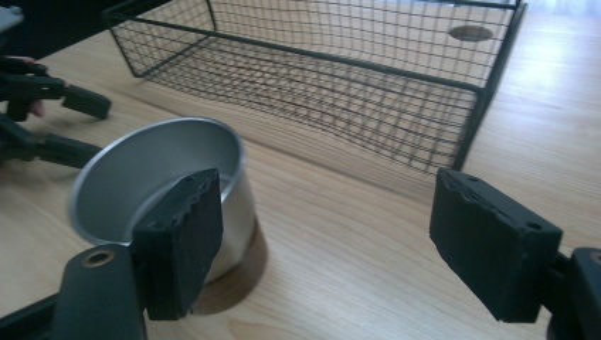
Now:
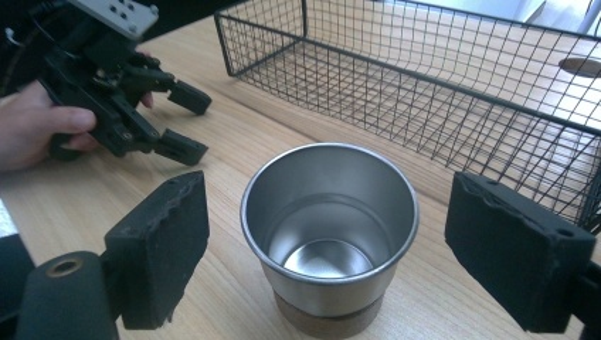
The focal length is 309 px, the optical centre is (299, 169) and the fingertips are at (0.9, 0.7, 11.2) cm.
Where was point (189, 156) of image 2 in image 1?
[79, 159]
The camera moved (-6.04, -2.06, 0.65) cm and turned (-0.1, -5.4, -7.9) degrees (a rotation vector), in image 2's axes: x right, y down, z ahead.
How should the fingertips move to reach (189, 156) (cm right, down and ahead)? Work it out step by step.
In image 1: (79, 159)
Lens distortion: small
Without the rotation = (79, 159) rotated by (0.1, 5.4, 7.9) degrees = (123, 133)
Disparity in x = 123 - 189 = -66 px
Pixels from centre = 123 - 299 = -176 px
Depth = (focal length * move right - pixels from centre * move ahead) / disparity = (309 * (-6.04) - (-176) * 0.65) / (-66) = (-1866.36 - (-114.4)) / (-66) = -1751.96 / (-66) = 26.5 cm
Right of the camera = (x - centre x) * depth / focal length = (189 - 299) * 26.5 / 309 = -9.4 cm
Down from the camera = (y - centre y) * depth / focal length = (156 - 169) * 26.5 / 309 = -1.1 cm
From the fingertips = (right, down, depth) - fingertips = (-9.4, -1.1, 26.5) - (0.9, 0.7, 11.2) = (-10.3, -1.8, 15.3) cm
Between the fingers? no
